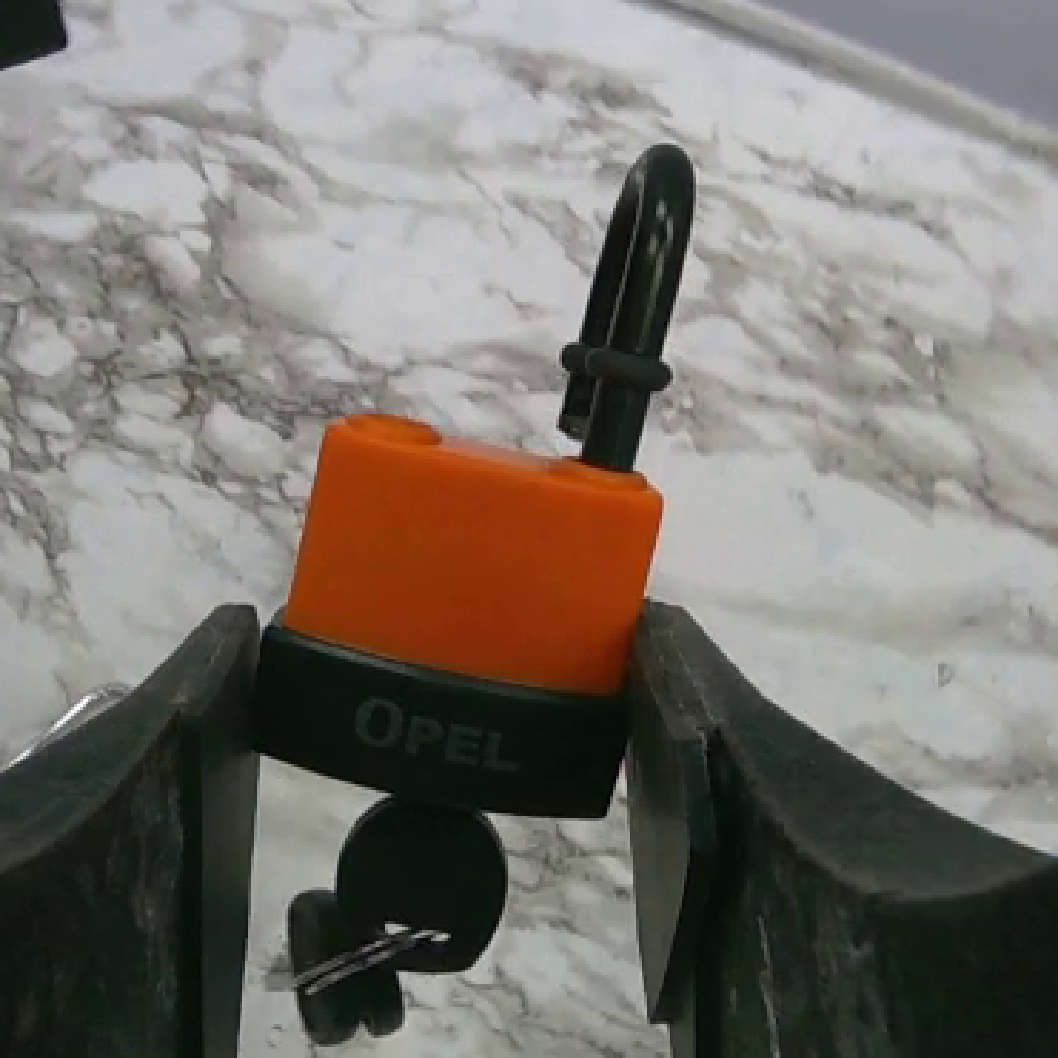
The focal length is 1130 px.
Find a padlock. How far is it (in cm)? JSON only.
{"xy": [446, 651], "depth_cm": 13.2}
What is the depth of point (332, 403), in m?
0.436
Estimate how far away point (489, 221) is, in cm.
49.5
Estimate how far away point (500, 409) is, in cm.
43.8
